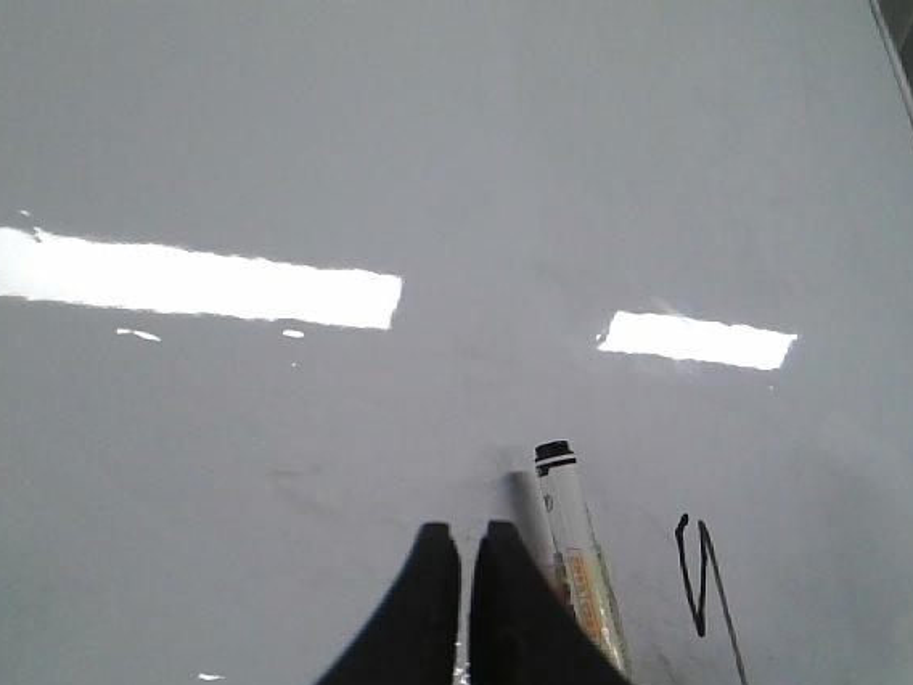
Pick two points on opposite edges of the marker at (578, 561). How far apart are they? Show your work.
Physical span ~ 1.9 cm
Edge pixels: (555, 568), (601, 555)
Span in pixels = sqrt((601 - 555)**2 + (568 - 555)**2) = 48 px
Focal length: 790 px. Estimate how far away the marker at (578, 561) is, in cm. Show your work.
Distance = focal length * physical span / span in pixels = 790 * 1.9 / 48 = 31.3 cm
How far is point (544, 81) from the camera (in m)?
0.421
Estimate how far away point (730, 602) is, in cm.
37.2
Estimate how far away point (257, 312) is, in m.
0.299
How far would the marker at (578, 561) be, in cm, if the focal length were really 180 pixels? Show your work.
Distance = focal length * physical span / span in pixels = 180 * 1.9 / 48 = 7.1 cm
